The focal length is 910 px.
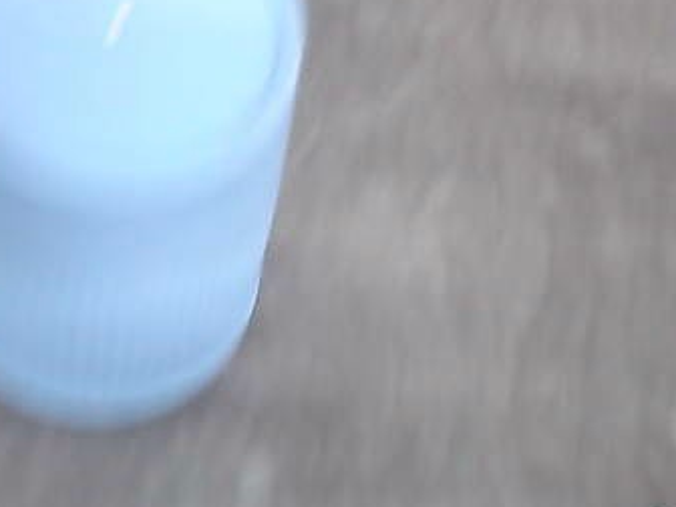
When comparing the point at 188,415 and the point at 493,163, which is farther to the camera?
the point at 493,163

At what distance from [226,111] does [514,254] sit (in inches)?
5.83

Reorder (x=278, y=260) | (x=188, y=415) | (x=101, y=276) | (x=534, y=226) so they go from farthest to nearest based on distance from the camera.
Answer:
1. (x=534, y=226)
2. (x=278, y=260)
3. (x=188, y=415)
4. (x=101, y=276)

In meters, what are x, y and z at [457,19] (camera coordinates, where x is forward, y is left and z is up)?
(0.291, -0.037, 0.072)

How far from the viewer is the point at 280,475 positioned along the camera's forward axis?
9.11 inches

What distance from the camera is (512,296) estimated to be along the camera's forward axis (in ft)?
0.87

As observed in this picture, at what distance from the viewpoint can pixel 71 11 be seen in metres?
0.14

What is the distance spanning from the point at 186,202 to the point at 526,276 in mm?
150

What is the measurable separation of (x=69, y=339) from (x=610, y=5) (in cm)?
21.3

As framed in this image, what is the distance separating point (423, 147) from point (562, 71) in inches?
2.17

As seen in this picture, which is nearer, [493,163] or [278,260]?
[278,260]

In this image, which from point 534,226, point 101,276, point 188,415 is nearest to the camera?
point 101,276

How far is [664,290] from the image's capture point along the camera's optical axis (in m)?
0.28

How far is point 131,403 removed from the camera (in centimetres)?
21.9

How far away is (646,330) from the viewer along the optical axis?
0.891 feet

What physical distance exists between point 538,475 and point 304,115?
12.0cm

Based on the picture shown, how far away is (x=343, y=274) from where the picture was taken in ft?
0.83

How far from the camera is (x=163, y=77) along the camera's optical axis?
5.44 inches

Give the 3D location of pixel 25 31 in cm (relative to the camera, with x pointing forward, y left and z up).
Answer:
(13.5, 4.6, 3.2)

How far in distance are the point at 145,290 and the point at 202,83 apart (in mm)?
41

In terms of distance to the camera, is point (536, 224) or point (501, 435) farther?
point (536, 224)

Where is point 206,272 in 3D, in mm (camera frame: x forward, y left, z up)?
(171, 25, -4)

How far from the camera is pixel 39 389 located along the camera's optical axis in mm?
214
